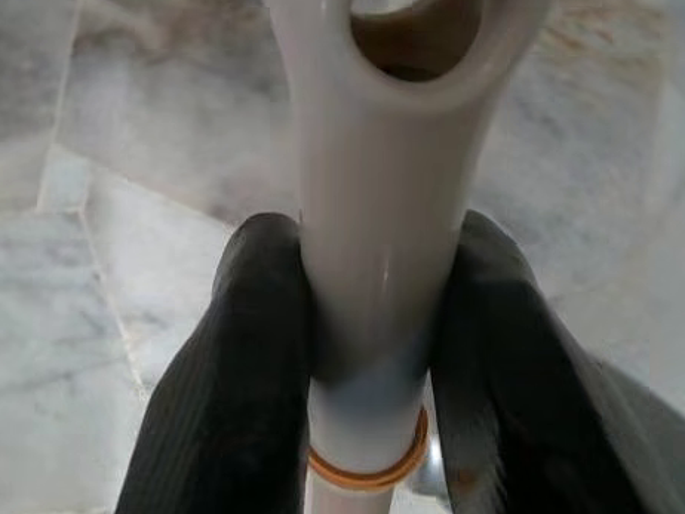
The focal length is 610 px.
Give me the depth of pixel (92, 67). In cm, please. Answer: 63.8 cm
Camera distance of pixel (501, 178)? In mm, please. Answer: 670 mm
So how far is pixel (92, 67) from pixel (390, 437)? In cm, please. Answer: 64.9 cm
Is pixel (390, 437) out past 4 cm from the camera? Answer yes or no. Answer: yes
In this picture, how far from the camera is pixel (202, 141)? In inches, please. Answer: 25.6 in
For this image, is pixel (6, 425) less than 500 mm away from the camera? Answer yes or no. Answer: no
